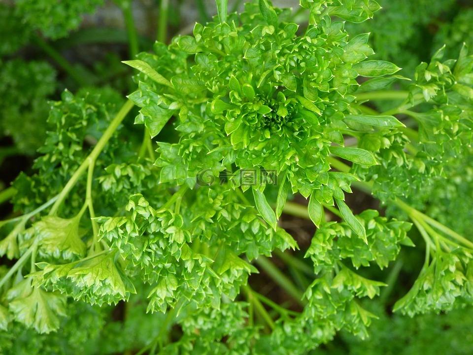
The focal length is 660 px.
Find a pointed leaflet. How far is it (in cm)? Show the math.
Pixel: (375, 121)
Opposite edges: (345, 117), (405, 125)
Apparent size = √((405 - 345)² + (125 - 117)²) = 61 px
Actual size ≈ 1.3 cm
Depth = focal length · actual size / apparent size = 660 · 1.3 / 61 = 14.1 cm
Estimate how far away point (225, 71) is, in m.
0.14
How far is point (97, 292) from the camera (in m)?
0.14
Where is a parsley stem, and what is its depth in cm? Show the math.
Pixel: (92, 155)
Opposite edges: (50, 214), (130, 101)
Apparent size = √((130 - 50)² + (214 - 101)²) = 138 px
Actual size ≈ 3.4 cm
Depth = focal length · actual size / apparent size = 660 · 3.4 / 138 = 16.3 cm
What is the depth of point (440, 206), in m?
0.20
